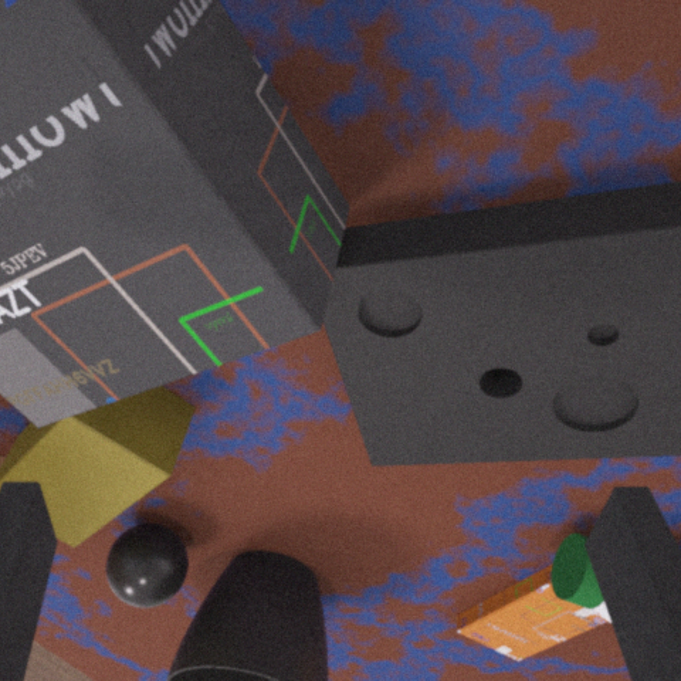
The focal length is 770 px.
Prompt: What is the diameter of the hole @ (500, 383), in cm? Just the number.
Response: 1.5

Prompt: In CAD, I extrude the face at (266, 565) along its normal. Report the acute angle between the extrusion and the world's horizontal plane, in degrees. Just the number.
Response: 19

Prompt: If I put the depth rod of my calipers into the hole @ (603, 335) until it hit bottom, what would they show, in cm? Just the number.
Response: 0.4

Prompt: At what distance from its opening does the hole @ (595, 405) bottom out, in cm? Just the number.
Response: 0.4

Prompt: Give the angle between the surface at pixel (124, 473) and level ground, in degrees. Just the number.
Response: 0

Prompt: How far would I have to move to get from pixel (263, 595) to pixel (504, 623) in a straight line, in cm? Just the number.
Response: 12.9

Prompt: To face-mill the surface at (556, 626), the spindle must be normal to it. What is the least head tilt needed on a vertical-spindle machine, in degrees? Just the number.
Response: 0

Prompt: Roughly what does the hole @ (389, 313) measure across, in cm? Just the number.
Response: 2.2

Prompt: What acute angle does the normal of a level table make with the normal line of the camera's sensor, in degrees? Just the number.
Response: 43

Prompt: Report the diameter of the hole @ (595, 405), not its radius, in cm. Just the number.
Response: 2.9

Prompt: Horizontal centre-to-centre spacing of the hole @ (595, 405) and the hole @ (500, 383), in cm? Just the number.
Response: 3.4

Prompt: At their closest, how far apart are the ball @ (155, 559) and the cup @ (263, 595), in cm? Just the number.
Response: 1.4

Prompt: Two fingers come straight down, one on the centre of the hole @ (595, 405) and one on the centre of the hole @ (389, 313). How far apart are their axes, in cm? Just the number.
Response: 8.1

